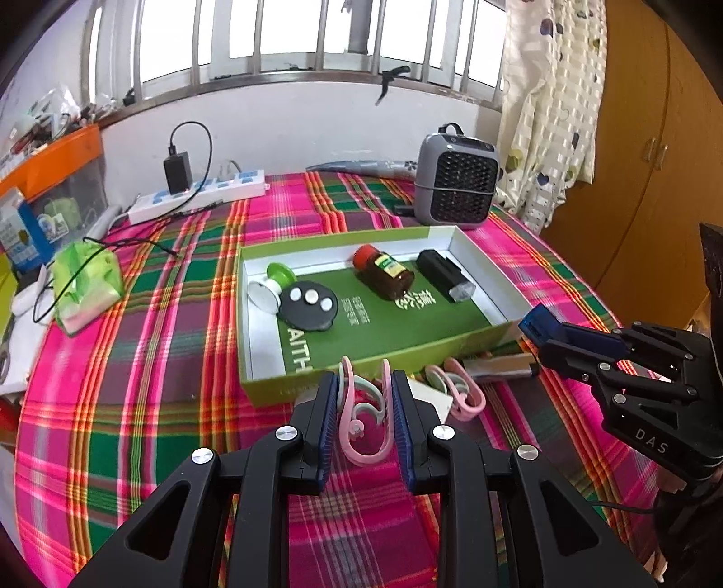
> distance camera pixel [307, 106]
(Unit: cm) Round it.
About 50 cm from the camera.
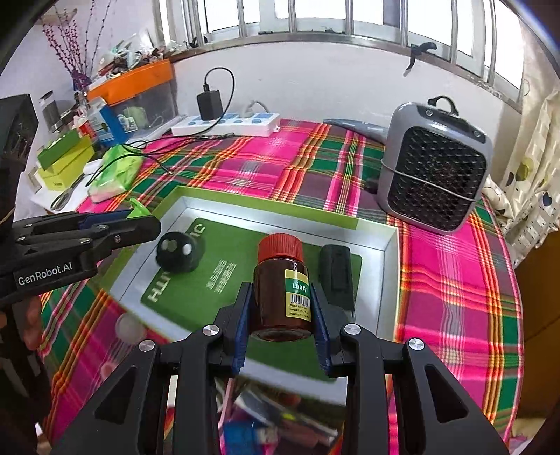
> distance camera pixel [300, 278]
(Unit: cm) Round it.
About 10 cm from the camera.
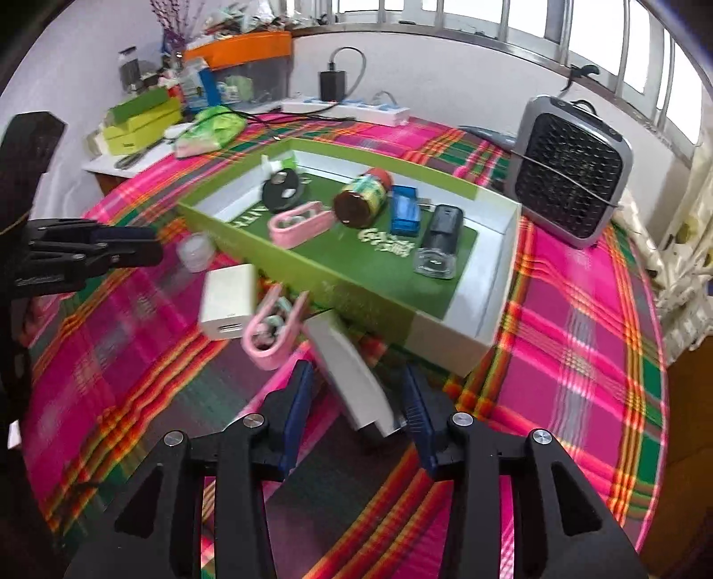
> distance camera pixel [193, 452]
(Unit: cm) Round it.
About 6 cm from the camera.
